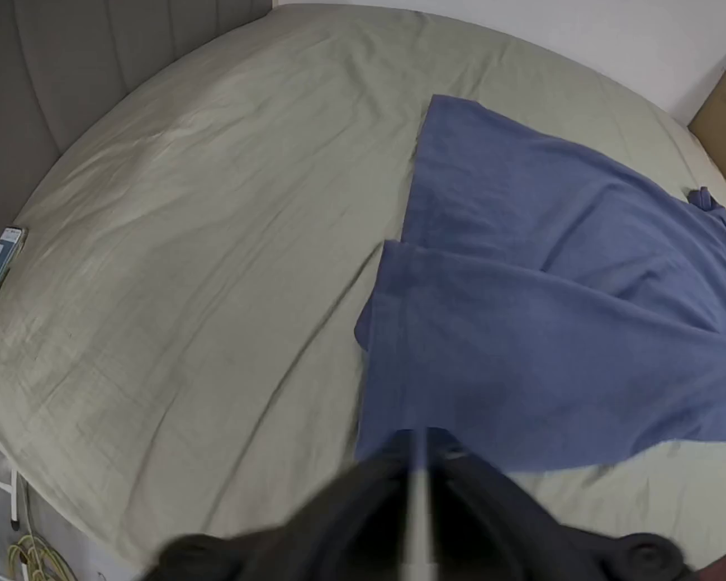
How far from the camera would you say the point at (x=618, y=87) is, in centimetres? Approximately 60.9 centimetres.
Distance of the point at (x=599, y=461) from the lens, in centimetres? Approximately 14.9 centimetres.
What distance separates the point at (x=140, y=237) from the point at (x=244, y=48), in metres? Approximately 0.468 metres.
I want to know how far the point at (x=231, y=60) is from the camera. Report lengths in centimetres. Approximately 43.1 centimetres.
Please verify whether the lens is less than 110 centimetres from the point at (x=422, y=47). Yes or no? Yes.
